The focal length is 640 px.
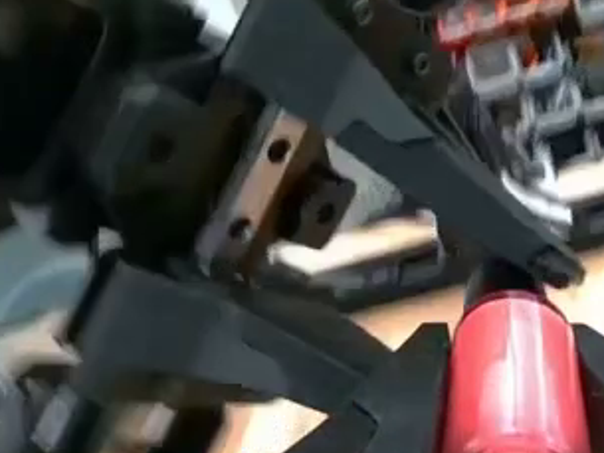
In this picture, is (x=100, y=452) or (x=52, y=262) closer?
(x=100, y=452)

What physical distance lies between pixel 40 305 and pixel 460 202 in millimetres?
386

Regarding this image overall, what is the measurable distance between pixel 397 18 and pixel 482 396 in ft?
0.291

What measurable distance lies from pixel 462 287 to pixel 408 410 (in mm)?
442

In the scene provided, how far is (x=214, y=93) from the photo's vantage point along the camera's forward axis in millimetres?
146

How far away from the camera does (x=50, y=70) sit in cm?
13.9

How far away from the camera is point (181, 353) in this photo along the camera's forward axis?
0.436 feet

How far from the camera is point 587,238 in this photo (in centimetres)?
46.5

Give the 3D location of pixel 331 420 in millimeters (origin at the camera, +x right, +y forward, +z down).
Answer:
(3, 71, 21)

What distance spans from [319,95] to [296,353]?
48 mm

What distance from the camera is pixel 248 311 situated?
12.7cm

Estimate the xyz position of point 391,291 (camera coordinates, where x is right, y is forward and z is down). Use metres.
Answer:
(0.073, 0.515, 0.053)

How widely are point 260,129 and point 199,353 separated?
0.051m

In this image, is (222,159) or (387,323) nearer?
(222,159)

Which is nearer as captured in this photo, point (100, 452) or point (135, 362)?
point (135, 362)

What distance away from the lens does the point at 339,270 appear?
0.577 meters

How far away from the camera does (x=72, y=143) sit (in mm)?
146

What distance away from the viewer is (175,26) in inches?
5.74

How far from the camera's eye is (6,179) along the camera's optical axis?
144mm

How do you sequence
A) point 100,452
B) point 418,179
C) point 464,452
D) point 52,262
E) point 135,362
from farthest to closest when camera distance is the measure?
point 52,262 → point 100,452 → point 135,362 → point 418,179 → point 464,452

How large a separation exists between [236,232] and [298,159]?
22mm

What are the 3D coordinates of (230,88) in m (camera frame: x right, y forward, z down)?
(-0.015, 0.146, -0.030)

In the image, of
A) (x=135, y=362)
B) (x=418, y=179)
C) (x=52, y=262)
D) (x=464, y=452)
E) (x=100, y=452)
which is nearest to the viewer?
(x=464, y=452)
